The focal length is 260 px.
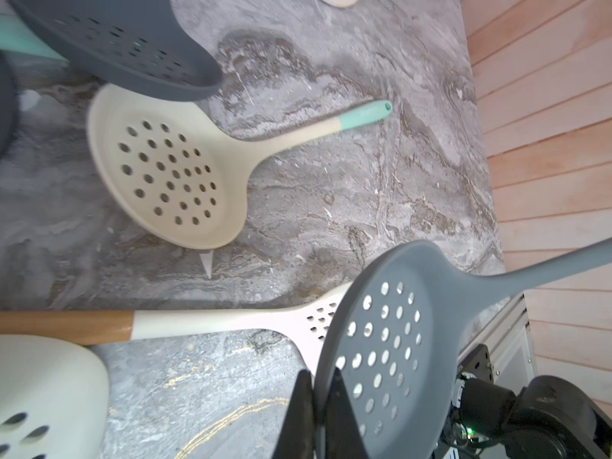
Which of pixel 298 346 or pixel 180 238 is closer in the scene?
pixel 180 238

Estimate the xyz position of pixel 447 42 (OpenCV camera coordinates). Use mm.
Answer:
(247, -304, 436)

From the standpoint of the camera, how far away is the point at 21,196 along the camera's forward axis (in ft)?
0.505

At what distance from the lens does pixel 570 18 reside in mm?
404

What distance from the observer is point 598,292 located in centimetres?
43.2

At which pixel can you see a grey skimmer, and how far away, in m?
[392,337], 0.120 m

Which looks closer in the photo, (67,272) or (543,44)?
(67,272)

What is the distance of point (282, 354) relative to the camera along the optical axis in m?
0.224

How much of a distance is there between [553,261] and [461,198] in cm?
33.1

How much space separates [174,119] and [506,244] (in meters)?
0.647

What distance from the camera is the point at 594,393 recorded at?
0.458 m

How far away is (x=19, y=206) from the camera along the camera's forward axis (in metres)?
0.153

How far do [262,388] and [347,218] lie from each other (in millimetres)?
169

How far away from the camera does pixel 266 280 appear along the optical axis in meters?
0.223

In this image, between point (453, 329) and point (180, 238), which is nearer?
point (453, 329)

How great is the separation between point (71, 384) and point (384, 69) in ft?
1.322

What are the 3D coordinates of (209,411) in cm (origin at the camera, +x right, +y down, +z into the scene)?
(-7.0, 12.5, 19.1)

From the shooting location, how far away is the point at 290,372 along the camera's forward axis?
22.7 centimetres
